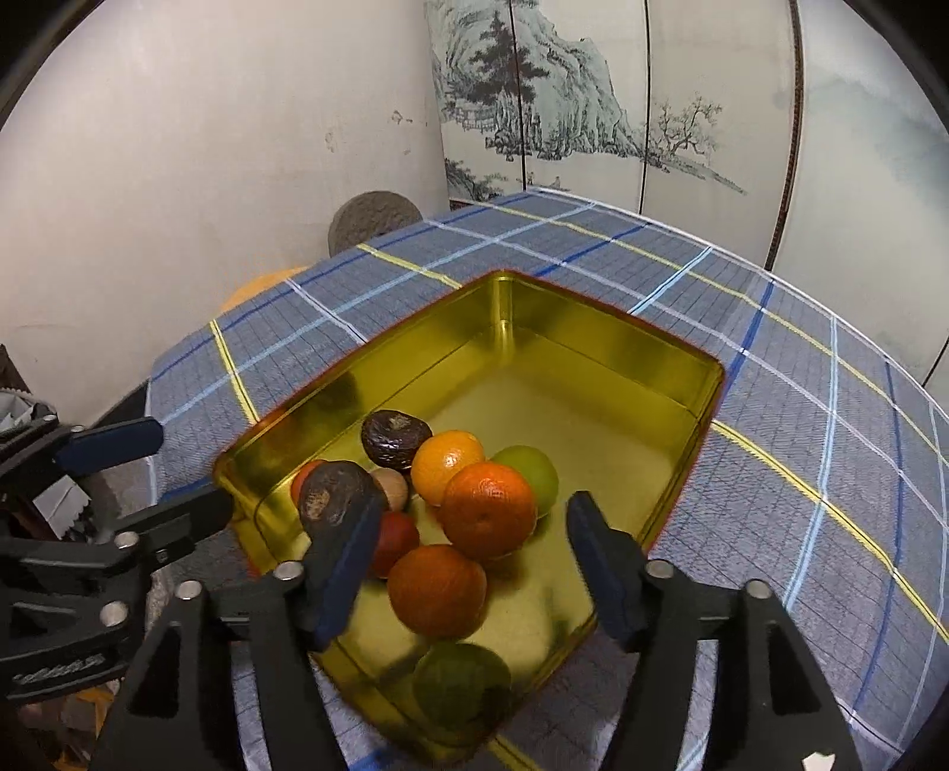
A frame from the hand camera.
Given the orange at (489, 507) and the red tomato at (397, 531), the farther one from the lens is the red tomato.
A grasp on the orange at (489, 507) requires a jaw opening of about 36 mm.
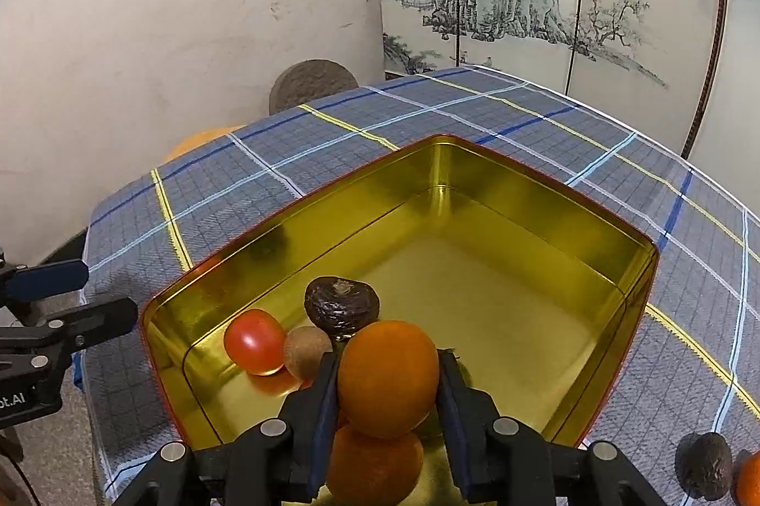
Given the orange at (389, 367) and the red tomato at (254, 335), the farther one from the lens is the red tomato.
